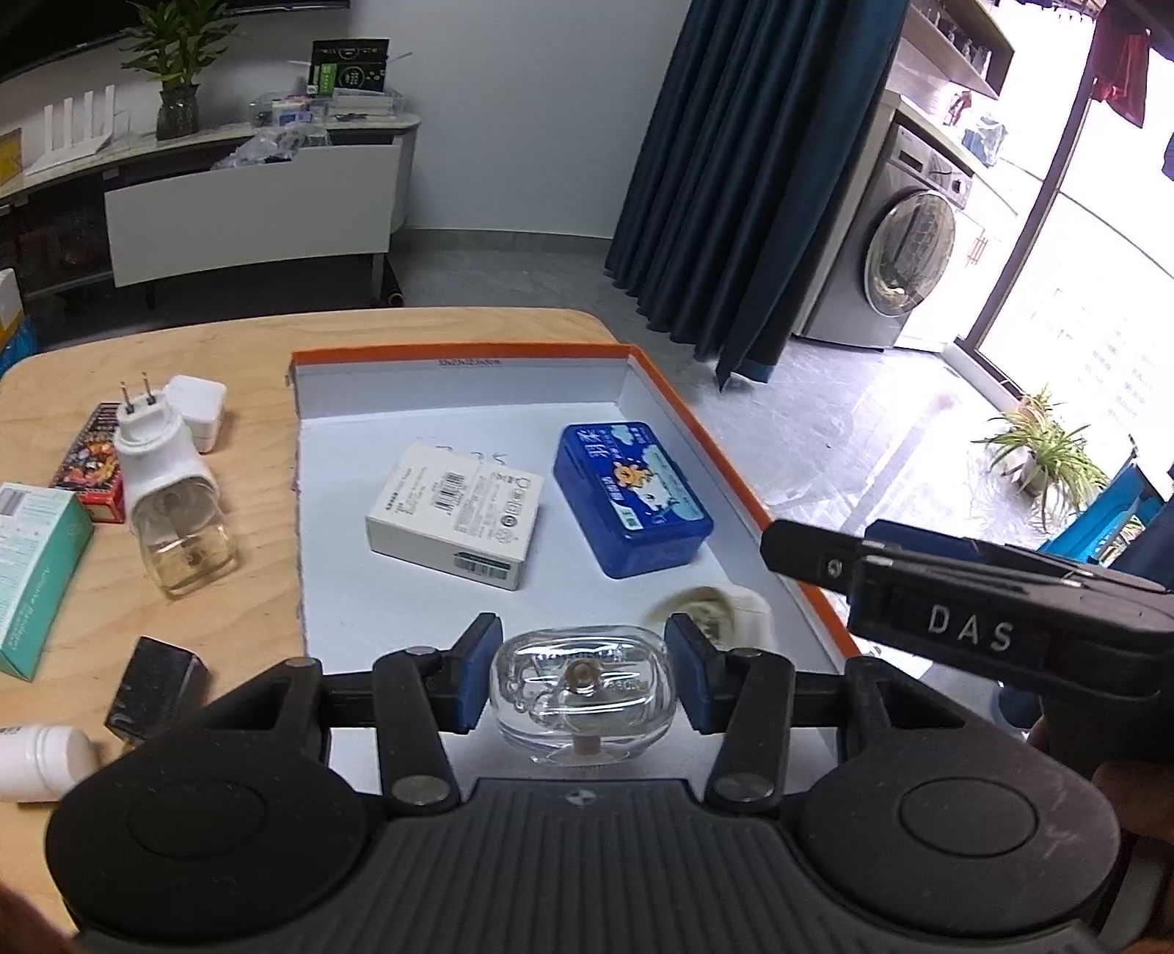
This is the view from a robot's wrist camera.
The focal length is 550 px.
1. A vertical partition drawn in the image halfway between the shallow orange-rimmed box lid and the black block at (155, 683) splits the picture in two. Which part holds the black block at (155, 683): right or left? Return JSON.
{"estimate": "left"}
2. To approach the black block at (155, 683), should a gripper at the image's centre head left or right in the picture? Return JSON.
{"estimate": "left"}
